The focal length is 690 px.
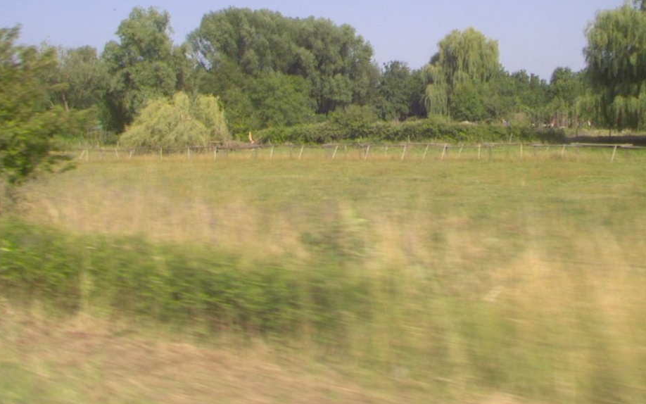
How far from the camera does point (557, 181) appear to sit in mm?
32220

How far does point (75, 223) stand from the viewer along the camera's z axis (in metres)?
7.16

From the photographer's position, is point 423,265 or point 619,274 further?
point 423,265

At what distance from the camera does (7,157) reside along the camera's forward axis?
11124mm

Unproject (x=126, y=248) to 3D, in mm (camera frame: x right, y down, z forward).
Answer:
(-1692, 380, 6224)

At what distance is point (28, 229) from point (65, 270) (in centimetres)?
83

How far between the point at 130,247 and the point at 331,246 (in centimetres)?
181

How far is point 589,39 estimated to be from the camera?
55777mm

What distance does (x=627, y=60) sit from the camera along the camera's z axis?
5464 centimetres

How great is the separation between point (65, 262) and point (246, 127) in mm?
73982

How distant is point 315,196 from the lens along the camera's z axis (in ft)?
93.9

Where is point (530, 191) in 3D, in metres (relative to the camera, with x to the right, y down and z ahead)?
(8.75, -0.43, 28.41)

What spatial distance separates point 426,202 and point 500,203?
2624 mm

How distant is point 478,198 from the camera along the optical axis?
85.0ft

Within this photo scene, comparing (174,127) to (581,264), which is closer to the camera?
(581,264)

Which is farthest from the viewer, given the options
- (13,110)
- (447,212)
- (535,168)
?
(535,168)

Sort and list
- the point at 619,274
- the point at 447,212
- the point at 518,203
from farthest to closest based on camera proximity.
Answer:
the point at 518,203 > the point at 447,212 > the point at 619,274

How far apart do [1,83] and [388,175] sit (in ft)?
93.2

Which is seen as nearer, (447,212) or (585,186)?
(447,212)

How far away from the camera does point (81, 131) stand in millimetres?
12578

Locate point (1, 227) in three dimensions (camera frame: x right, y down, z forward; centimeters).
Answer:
(-344, 25, 780)

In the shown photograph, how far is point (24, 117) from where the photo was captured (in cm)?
1184

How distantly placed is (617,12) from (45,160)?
54.8 m
